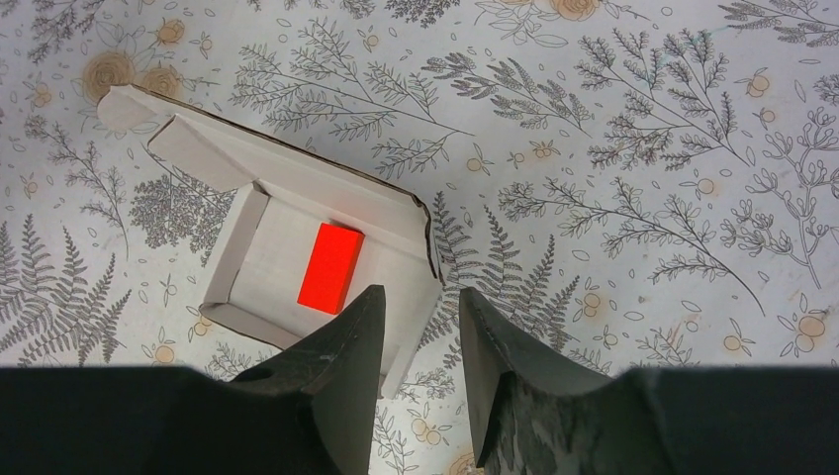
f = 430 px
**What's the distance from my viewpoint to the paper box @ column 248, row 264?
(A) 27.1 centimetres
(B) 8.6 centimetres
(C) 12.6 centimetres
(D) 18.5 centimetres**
A

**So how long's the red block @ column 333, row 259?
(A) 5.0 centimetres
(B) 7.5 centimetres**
A

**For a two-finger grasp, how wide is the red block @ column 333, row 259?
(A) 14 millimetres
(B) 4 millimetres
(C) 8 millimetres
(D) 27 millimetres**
D

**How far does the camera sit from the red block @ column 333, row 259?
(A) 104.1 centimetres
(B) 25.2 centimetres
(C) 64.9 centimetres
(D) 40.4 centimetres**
B

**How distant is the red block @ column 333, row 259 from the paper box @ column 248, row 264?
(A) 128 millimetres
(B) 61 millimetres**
B

